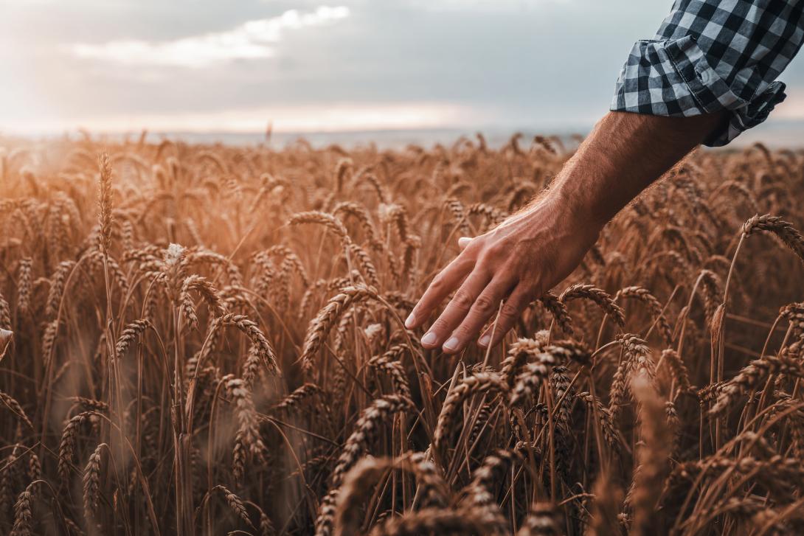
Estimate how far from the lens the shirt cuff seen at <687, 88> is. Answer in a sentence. I'd estimate 638 millimetres.
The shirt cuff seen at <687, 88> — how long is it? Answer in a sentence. It measures roughly 140 millimetres.
